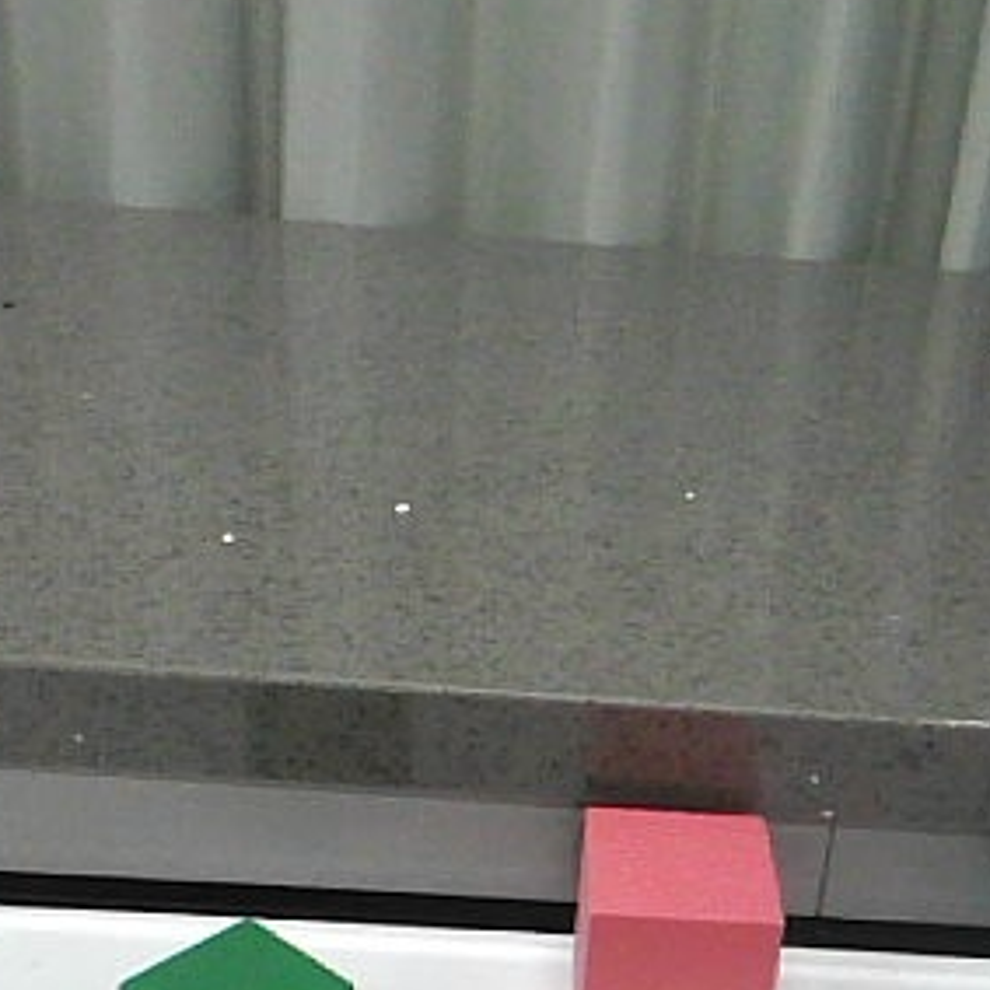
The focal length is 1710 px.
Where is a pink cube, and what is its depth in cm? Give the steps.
Location: (676, 886)
Opposite edges: (580, 937), (779, 948)
Size in the image = √((779 - 580)² + (948 - 937)²) = 199 px
Real size ≈ 6.0 cm
Distance from the camera = focal length × real size / size in the image = 1710 × 6.0 / 199 = 51.6 cm
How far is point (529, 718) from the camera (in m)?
0.56
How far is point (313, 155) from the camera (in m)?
1.12
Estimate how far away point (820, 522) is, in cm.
71.1
